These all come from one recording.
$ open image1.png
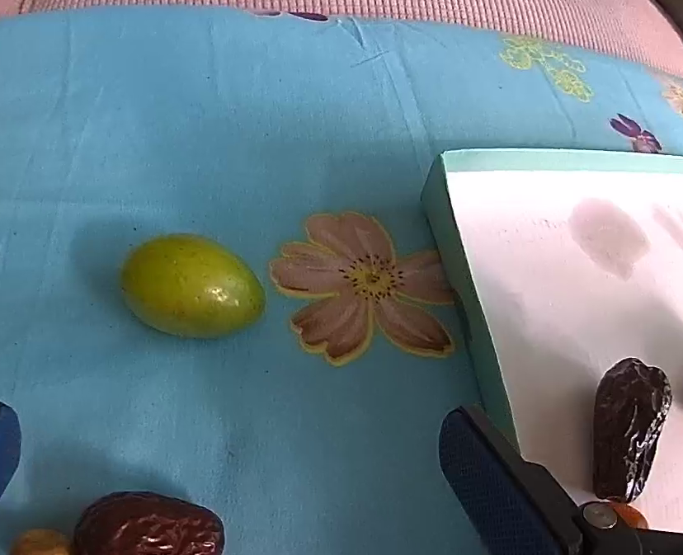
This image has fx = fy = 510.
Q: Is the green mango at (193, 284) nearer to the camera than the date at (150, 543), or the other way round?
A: date
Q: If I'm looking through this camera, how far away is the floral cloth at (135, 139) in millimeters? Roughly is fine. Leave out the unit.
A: 230
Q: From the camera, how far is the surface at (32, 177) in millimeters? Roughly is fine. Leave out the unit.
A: 207
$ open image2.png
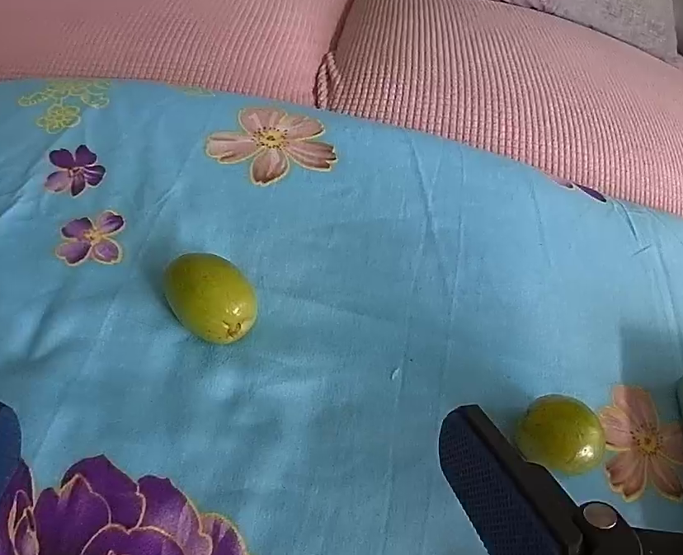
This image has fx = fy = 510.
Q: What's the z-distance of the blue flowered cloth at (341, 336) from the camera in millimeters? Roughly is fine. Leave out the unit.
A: 262
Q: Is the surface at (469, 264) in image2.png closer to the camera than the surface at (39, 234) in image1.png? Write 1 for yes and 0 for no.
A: 0
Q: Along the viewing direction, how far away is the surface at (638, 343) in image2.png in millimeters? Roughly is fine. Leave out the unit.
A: 295
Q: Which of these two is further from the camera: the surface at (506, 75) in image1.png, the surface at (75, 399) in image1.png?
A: surface at (506, 75) in image1.png
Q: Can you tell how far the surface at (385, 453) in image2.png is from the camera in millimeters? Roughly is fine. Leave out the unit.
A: 226
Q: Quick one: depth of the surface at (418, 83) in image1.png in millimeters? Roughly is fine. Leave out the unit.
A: 290
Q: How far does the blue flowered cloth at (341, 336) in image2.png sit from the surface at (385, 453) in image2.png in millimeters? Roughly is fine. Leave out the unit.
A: 66
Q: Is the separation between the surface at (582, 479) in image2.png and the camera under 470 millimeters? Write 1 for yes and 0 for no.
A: 1
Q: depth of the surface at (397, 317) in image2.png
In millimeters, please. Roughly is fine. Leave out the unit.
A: 274
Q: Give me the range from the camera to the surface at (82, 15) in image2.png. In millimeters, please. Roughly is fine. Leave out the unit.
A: 456
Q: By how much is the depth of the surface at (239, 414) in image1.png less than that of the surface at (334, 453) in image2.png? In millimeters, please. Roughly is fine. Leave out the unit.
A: 48
